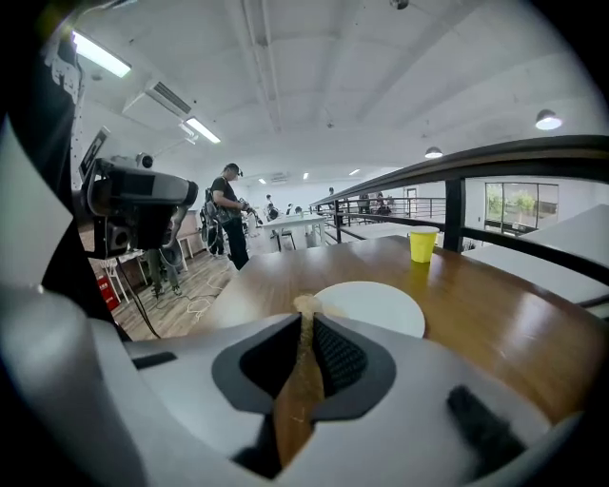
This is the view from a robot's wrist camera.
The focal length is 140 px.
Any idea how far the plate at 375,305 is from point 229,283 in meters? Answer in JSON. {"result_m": 0.31}
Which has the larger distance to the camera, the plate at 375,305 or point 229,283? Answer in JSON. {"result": "point 229,283"}
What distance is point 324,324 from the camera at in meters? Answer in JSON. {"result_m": 0.09}
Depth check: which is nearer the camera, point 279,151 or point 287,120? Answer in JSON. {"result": "point 287,120"}
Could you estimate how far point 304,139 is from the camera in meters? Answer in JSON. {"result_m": 3.54}
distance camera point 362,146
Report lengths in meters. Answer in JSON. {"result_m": 3.65}
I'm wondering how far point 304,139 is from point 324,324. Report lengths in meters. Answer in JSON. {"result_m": 4.58}
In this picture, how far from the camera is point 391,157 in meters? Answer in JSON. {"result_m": 3.78}
